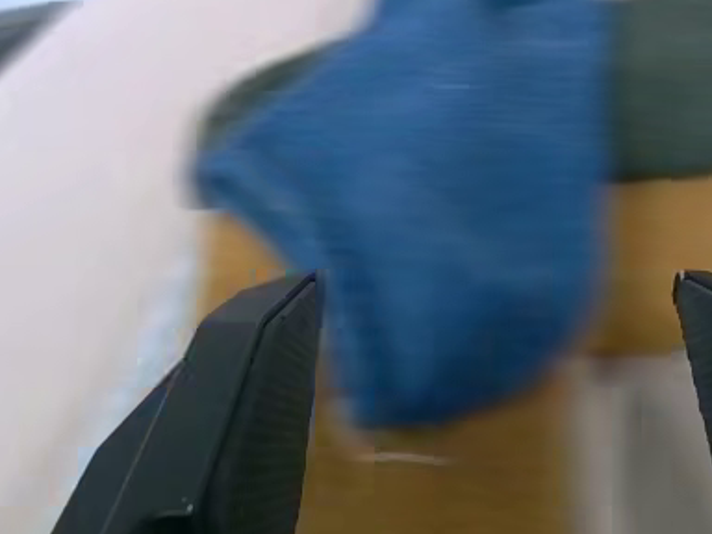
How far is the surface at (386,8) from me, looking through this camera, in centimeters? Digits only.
19.4
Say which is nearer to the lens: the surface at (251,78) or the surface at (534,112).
surface at (534,112)
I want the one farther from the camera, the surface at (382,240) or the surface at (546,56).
surface at (546,56)
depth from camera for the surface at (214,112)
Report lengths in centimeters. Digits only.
20.0
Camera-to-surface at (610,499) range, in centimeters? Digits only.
11.7
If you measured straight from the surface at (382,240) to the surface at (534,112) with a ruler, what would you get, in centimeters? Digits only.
4.9
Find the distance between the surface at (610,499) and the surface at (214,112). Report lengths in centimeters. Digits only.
14.0
